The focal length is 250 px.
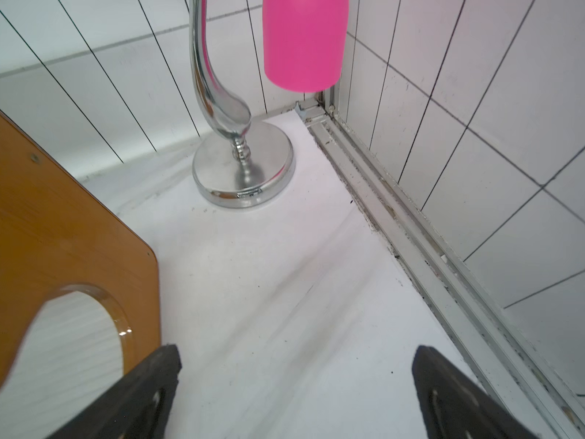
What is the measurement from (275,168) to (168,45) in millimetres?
210

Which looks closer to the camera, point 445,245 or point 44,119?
point 445,245

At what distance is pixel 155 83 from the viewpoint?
0.363m

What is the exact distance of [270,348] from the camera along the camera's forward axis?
0.775 ft

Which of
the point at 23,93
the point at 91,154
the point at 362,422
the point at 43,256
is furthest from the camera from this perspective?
the point at 91,154

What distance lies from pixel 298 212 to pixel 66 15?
344 mm

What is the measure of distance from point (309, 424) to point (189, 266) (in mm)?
193

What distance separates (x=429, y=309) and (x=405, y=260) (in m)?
0.054

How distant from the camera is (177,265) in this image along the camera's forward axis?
293mm

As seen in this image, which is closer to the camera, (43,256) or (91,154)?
(43,256)

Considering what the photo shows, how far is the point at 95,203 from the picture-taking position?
22.3cm

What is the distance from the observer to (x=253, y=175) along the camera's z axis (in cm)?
33.4

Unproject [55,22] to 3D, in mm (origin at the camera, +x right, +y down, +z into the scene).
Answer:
(-276, -214, 292)

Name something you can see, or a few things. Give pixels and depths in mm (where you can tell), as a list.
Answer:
- goblet [304,41]
- stand [244,171]: 338 mm

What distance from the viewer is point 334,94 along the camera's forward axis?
456mm

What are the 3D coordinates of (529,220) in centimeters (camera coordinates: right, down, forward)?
(21.7, 0.1, 22.0)

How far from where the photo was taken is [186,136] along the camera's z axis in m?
0.425

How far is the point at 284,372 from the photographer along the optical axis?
0.224 metres
